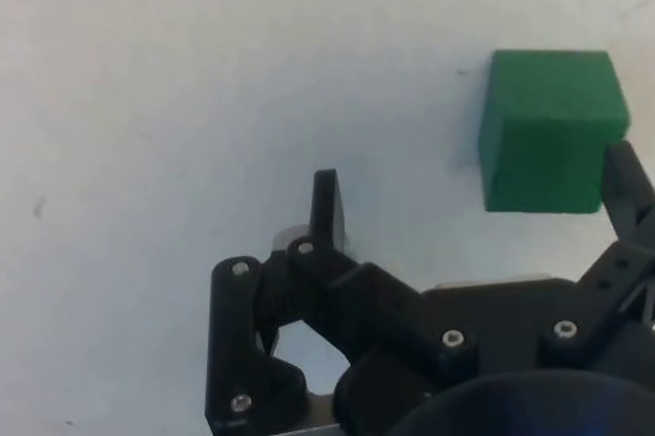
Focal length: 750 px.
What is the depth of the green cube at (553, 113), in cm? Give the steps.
Real size ≈ 6.7 cm
Edges: (552, 212), (555, 50)
Apparent size = √((555 − 552)² + (212 − 50)²) = 162 px
Depth = focal length × real size / apparent size = 750 × 6.7 / 162 = 31.0 cm
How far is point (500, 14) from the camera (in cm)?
30.7
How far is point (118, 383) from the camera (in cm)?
50.6
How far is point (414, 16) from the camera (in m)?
0.309
